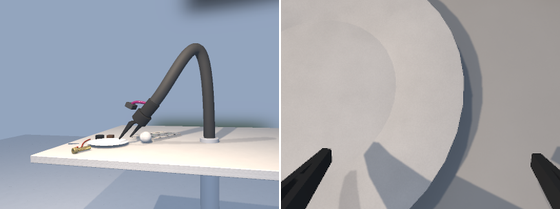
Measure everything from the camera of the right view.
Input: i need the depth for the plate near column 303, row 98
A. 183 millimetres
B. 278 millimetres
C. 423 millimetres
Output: A
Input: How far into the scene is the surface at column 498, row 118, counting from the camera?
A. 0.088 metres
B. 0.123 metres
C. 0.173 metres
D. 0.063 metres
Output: C
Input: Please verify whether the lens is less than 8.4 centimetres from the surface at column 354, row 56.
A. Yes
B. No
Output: B
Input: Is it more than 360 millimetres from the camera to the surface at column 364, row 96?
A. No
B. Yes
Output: A
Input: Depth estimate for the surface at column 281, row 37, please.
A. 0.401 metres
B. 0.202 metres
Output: B
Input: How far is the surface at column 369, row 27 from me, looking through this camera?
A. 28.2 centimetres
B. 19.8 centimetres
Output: B
